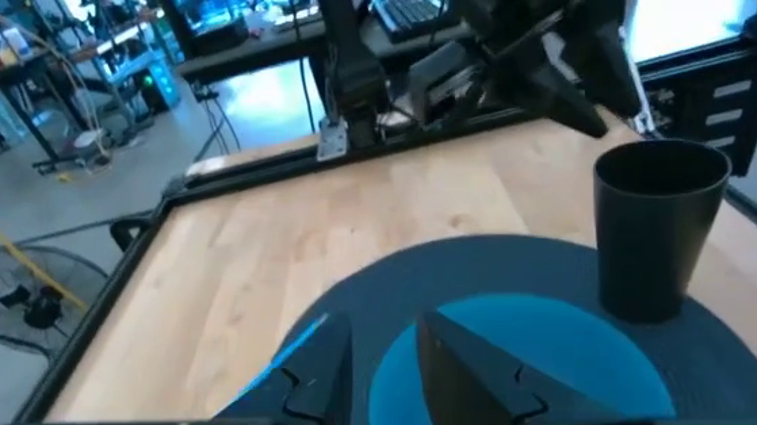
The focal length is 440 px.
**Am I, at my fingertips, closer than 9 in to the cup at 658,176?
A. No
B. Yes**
A

